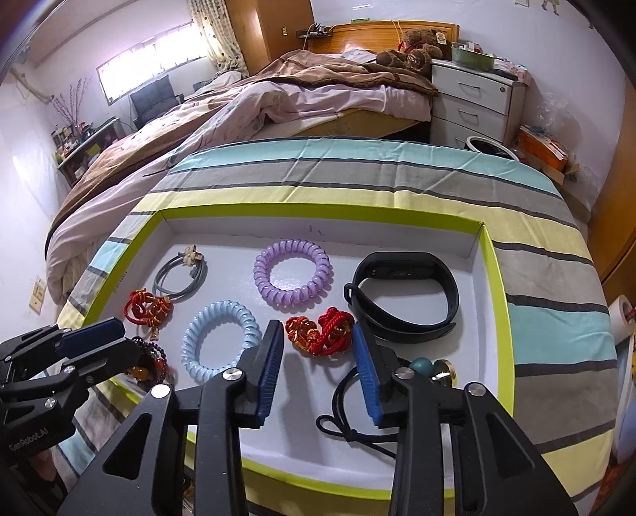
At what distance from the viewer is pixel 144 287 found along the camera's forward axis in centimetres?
16.9

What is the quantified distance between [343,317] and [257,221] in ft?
0.34

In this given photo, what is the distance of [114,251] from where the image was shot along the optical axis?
0.23m

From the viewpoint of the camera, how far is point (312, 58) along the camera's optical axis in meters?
1.34

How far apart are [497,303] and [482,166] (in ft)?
0.66

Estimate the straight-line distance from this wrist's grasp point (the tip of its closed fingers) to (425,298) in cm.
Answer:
6.9

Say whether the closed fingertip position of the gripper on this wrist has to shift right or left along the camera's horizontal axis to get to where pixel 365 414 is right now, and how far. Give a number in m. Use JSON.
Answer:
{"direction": "right", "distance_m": 0.024}

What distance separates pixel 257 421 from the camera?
0.212 feet

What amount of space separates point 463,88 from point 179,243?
117.4 centimetres

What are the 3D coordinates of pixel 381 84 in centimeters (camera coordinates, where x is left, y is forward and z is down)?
(-27.3, 78.3, -75.5)

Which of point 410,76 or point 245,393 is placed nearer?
point 245,393

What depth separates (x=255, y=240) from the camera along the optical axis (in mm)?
190

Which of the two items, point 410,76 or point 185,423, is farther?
point 410,76

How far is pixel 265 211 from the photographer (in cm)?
17.5

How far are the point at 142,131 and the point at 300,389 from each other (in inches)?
71.08

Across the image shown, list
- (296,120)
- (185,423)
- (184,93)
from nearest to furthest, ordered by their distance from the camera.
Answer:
1. (185,423)
2. (296,120)
3. (184,93)

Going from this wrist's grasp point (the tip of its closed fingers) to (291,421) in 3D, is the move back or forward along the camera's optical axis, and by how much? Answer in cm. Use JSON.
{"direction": "back", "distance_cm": 2.2}

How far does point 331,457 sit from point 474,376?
0.09 meters

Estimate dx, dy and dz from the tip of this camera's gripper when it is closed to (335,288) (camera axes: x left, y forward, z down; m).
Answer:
(-0.011, 0.023, -0.023)

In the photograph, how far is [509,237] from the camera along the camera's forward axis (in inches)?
6.12

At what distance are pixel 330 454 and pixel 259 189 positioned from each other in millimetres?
238

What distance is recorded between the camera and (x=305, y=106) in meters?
0.70

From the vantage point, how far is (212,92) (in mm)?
1438

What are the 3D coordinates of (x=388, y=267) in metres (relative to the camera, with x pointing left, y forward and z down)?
(-0.043, 0.140, 0.001)

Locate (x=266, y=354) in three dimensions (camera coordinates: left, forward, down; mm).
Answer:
(19, 91, 35)

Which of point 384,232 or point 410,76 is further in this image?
point 410,76

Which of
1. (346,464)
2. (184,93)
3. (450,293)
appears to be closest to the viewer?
(346,464)
